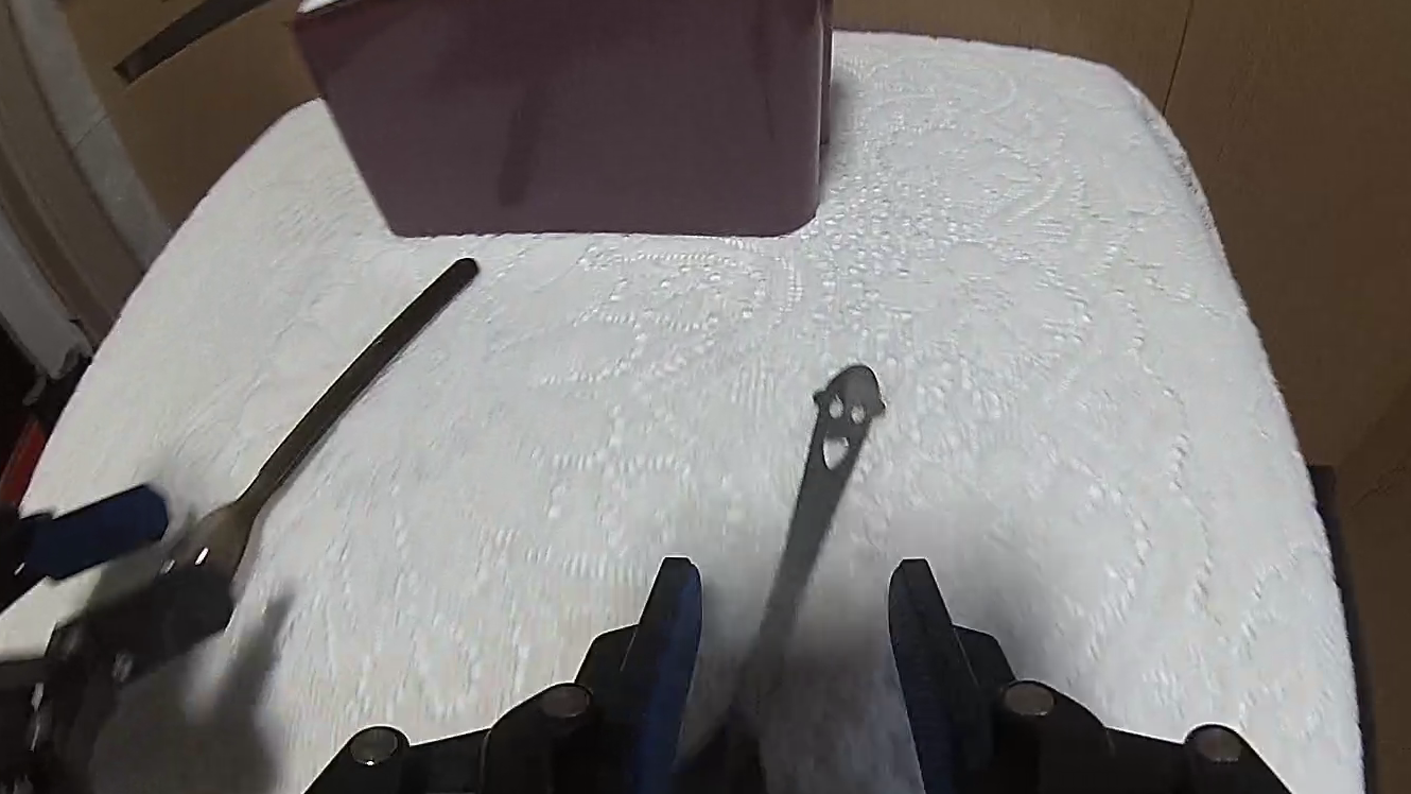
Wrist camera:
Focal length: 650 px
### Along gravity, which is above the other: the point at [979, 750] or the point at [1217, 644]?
The point at [979, 750]

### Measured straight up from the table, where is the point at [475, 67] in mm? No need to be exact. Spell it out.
Sixty-nine millimetres

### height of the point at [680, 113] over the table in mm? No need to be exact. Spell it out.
Forty-six millimetres

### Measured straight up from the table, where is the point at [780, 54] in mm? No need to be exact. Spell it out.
Sixty-four millimetres

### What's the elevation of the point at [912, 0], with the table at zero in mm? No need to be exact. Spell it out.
Eighteen millimetres

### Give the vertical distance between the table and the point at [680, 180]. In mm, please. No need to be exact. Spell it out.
Twenty-two millimetres

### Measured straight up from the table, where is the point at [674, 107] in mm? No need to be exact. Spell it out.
Forty-eight millimetres

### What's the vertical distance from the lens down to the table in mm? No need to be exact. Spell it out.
One hundred thirty-five millimetres

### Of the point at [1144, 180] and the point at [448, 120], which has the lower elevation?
The point at [1144, 180]

